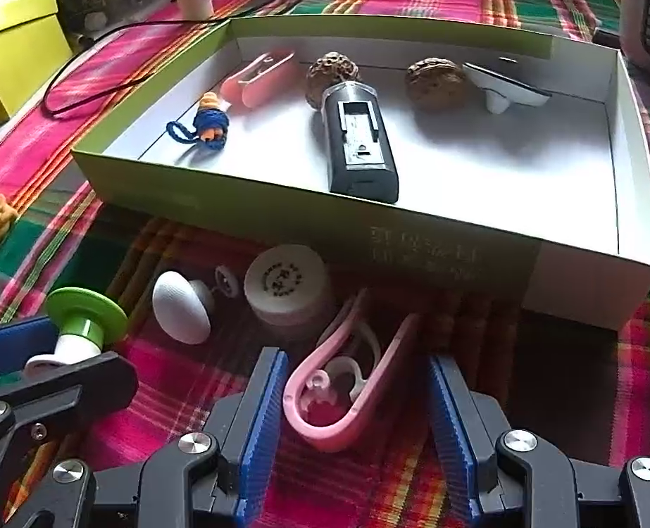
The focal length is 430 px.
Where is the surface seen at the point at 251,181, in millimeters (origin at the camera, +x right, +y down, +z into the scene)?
(-24, -27, 139)

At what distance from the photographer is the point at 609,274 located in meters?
0.102

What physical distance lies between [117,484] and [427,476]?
0.261 ft

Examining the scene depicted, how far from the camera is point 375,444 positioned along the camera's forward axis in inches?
4.57

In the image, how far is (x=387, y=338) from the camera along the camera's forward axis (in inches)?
5.34

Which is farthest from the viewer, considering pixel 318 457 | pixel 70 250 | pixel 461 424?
pixel 70 250

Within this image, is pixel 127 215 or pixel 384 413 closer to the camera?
pixel 384 413

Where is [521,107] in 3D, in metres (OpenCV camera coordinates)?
(0.100, -0.080, 0.196)

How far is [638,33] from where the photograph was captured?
0.190 meters

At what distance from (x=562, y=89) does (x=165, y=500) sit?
25.0cm

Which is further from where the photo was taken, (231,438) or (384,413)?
(384,413)

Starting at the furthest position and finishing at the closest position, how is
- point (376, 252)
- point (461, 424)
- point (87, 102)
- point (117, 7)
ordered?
1. point (117, 7)
2. point (87, 102)
3. point (376, 252)
4. point (461, 424)

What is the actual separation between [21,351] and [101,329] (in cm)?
3.8

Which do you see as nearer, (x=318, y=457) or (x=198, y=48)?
(x=318, y=457)

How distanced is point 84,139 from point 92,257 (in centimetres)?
5.8

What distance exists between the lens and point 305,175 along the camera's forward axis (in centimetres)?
19.0

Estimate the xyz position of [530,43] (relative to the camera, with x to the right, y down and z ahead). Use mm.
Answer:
(107, -117, 189)

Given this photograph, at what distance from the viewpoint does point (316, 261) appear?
0.136 m

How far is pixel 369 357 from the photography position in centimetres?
12.8

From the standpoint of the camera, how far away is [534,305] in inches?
5.04

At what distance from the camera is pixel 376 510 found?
0.104 meters

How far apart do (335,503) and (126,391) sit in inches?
2.78

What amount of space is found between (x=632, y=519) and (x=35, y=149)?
15.04 inches
